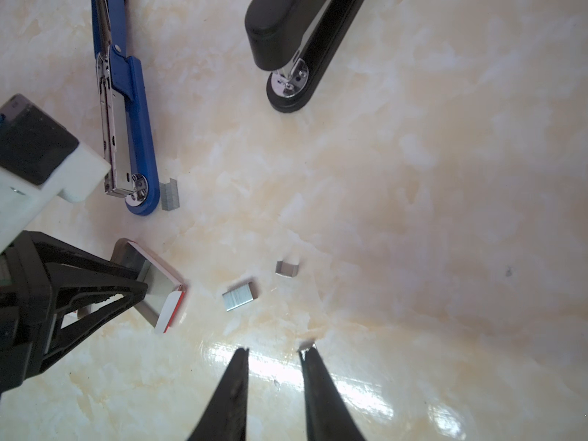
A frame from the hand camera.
Compute the depth of the spot at pixel [13, 348] in camera coordinates.
Answer:
119 millimetres
How much distance separates the camera from the blue stapler seen at [136, 126]?
Answer:
222 millimetres
Distance of the blue stapler seen at [136, 126] relative to the spot at pixel [161, 262]?
Answer:
123 millimetres
